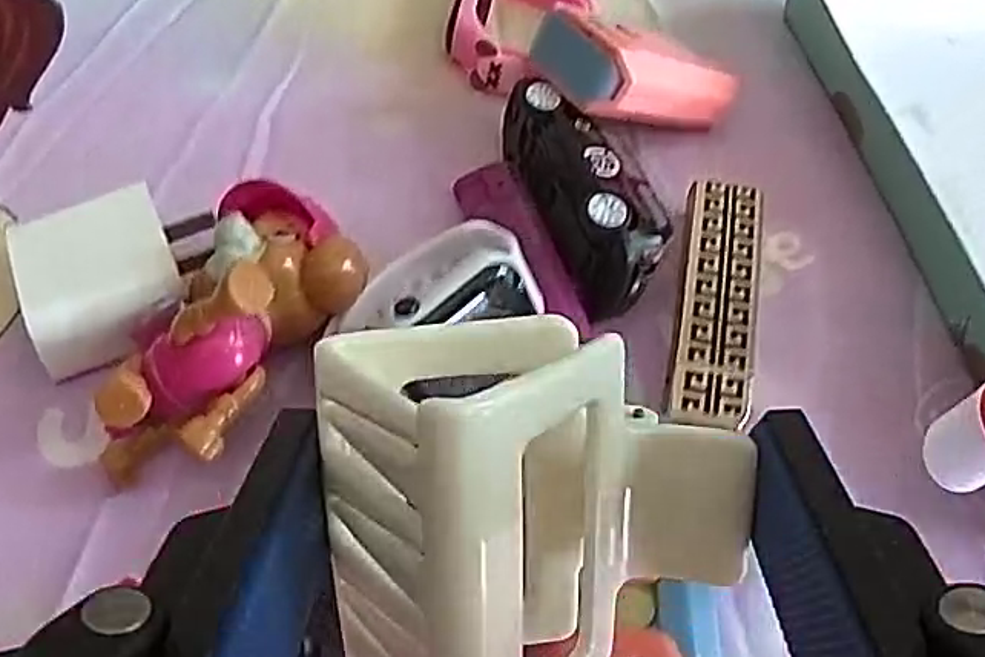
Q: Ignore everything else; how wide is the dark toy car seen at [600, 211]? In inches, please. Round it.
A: 1 in
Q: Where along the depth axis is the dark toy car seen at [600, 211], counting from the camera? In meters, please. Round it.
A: 0.24 m
